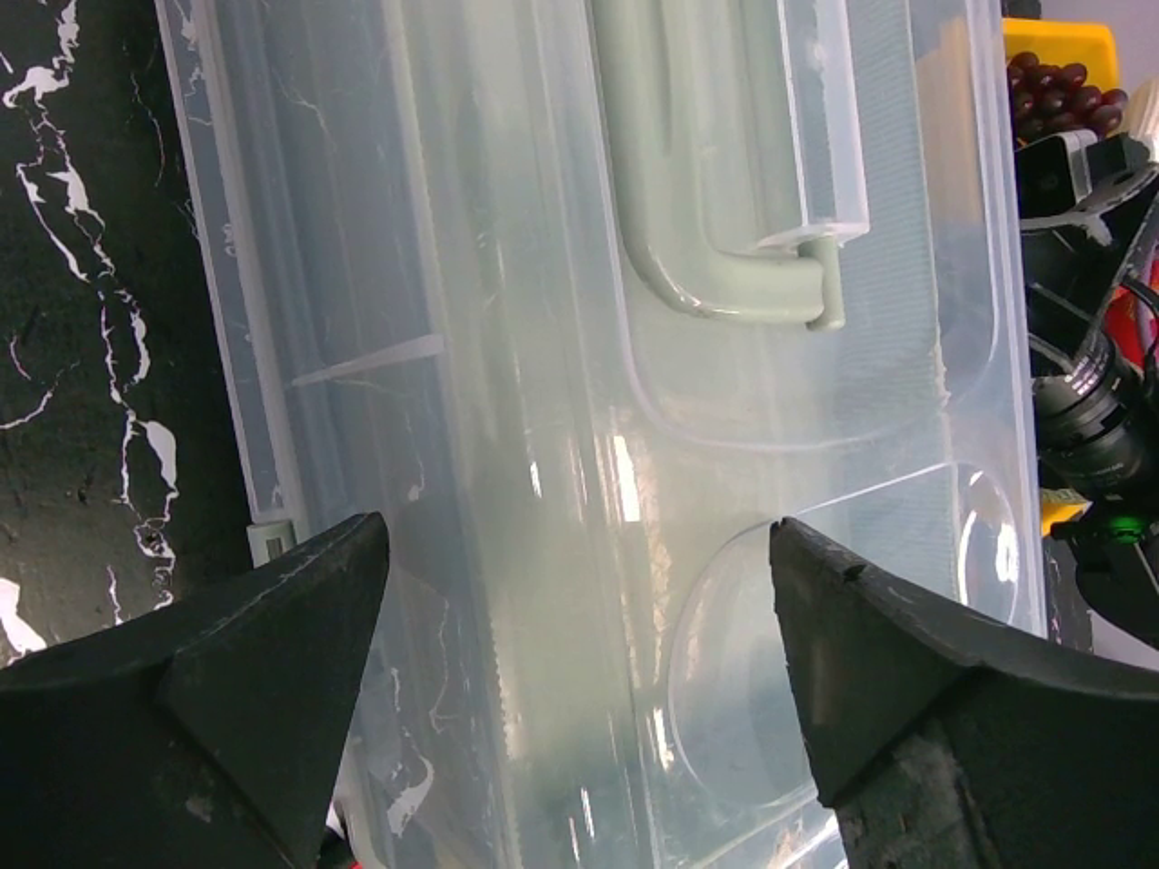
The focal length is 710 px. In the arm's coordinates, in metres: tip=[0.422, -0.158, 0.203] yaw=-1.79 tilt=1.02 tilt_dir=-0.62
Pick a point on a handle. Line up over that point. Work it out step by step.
Handle: pixel (786, 285)
Spot straight below the gripper: (573, 532)
Offset right in the image ≈ 0.043 m
Offset up in the image ≈ 0.055 m
Image right, in the arm's axes = (cos(yaw), sin(yaw)) = (cos(-1.79), sin(-1.79)) = (-0.217, -0.976)
Image up, in the arm's axes = (-sin(yaw), cos(yaw)) = (0.976, -0.217)
Move = offset right · image right + offset up · image up = 0.043 · (-0.217, -0.976) + 0.055 · (0.976, -0.217) = (0.044, -0.054) m
Target = tip + move = (0.422, -0.158) + (0.044, -0.054) = (0.466, -0.212) m
Distance to move = √(0.044² + (-0.054)²) = 0.070 m
Lined up already (within 0.02 m)? 0.070 ≥ 0.02, so no
